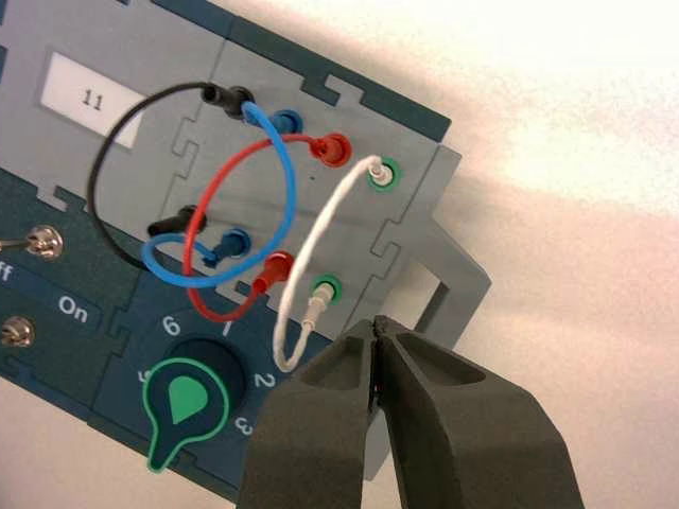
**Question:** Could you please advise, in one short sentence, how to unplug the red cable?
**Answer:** Grip the plug itself and pull it straight out of its socket, rather than tugging on the wire.

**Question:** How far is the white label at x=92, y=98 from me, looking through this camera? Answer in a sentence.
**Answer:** The white label at x=92, y=98 sits about 19.9 centimetres away.

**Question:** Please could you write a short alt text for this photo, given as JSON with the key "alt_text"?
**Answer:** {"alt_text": "A dark gripper beside a grey and blue panel with coloured cables, toggle switches and a dial."}

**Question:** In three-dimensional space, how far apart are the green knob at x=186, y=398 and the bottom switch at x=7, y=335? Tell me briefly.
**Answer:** Close to 10.6 centimetres.

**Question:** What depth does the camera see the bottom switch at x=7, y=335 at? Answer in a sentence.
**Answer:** The depth is 22.8 centimetres.

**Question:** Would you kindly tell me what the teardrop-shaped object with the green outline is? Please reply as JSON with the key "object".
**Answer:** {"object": "rotary selector knob"}

